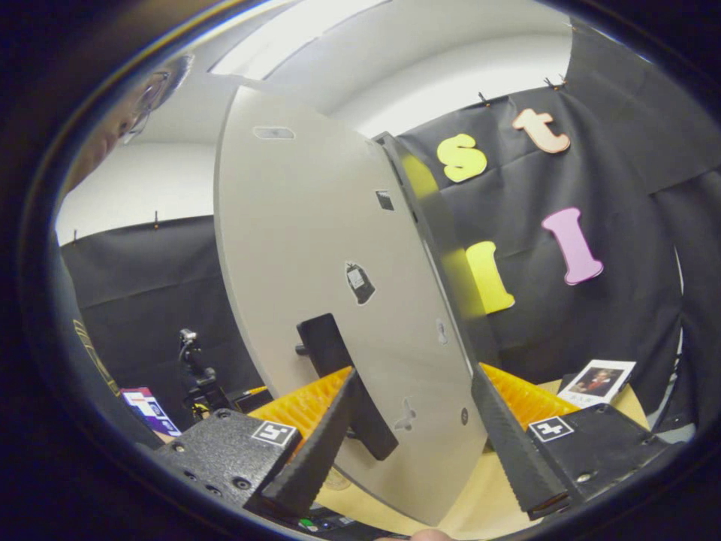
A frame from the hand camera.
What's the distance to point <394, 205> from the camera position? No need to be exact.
I'd say 408 millimetres.
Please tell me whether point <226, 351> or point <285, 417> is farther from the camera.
Point <226, 351>, by depth.
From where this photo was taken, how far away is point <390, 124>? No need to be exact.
Point <390, 124> sits about 1197 millimetres away.
